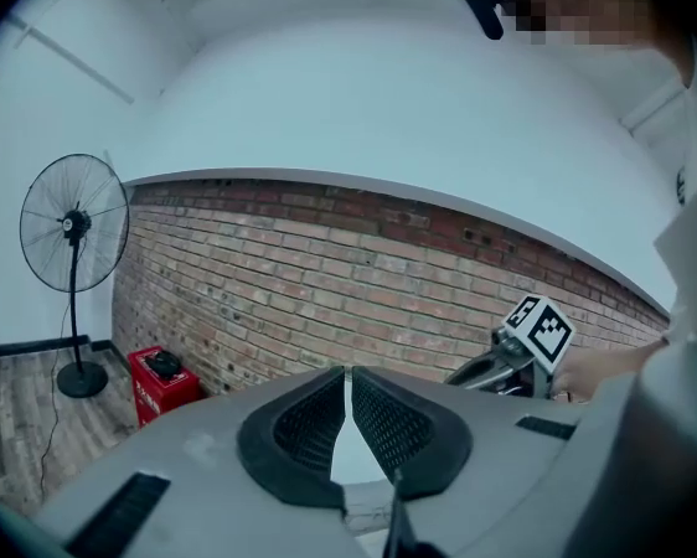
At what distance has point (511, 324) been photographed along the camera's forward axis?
0.21 metres

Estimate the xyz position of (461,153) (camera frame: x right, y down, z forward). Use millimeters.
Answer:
(373, -409, 489)

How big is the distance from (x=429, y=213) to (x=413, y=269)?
0.711 feet

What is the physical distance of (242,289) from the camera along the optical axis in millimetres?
705

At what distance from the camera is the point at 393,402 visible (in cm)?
7.3

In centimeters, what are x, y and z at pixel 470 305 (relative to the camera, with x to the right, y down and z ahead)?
(43.8, 9.7, 60.4)

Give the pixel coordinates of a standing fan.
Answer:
(73, 225)

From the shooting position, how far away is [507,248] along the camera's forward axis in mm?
593

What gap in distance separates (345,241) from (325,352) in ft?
1.36

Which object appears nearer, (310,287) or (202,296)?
(310,287)

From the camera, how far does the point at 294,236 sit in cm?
68.9

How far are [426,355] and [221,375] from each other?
2.869 ft

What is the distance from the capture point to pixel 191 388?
59.4cm

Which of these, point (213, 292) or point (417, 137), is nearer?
point (417, 137)

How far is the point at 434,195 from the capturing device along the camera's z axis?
526mm

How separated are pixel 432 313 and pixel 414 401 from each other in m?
0.62

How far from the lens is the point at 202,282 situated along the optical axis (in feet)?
2.40
